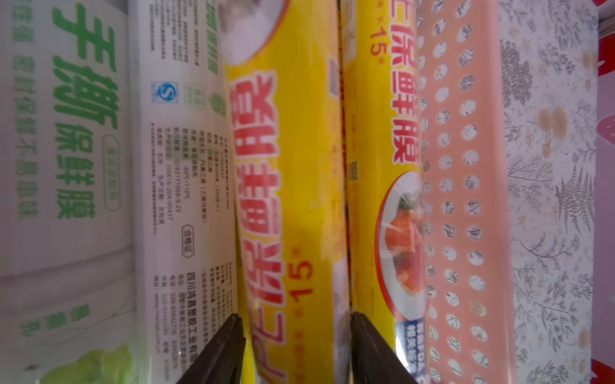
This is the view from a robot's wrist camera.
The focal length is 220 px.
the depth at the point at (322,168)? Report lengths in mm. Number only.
70

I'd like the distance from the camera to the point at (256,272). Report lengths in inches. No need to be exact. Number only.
3

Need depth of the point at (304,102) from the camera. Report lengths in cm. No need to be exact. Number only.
7

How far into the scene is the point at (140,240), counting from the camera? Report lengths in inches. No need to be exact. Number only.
4

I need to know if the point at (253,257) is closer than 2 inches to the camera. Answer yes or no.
no

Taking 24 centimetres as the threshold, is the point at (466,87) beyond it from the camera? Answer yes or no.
no

